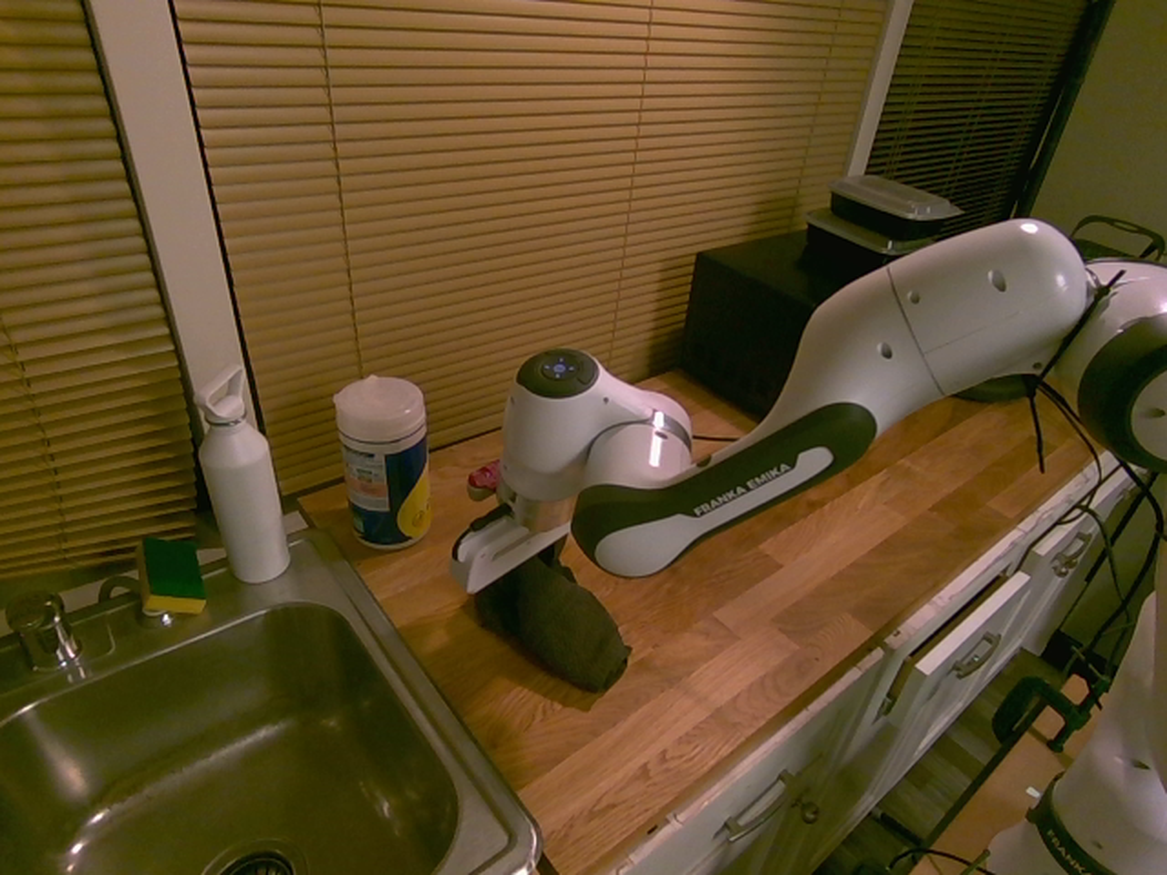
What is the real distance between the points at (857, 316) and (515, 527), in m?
0.378
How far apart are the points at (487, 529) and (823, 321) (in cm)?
36.8
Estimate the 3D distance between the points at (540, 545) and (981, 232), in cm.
50.4
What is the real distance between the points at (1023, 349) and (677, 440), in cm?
27.2
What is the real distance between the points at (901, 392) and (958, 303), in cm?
7.3
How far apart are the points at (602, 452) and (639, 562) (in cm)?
10.2
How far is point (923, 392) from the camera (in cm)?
53.4
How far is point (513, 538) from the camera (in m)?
0.735
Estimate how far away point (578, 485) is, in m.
0.702
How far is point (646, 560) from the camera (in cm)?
59.7
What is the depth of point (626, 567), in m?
0.605
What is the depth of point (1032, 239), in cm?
48.1
